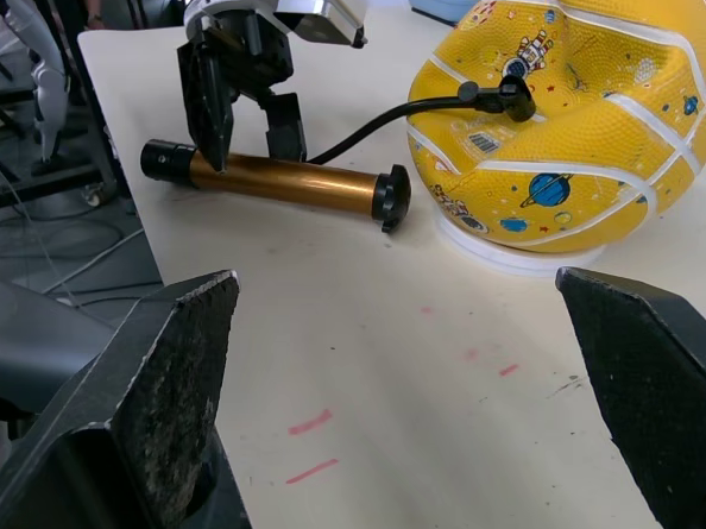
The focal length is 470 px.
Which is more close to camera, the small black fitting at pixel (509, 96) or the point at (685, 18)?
the point at (685, 18)
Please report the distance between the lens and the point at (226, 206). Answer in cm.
33.7 centimetres
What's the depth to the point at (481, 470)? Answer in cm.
19.4 centimetres
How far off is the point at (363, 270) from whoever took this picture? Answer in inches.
11.3 inches
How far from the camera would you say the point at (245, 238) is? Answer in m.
0.309 metres
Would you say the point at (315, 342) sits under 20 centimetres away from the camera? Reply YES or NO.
NO
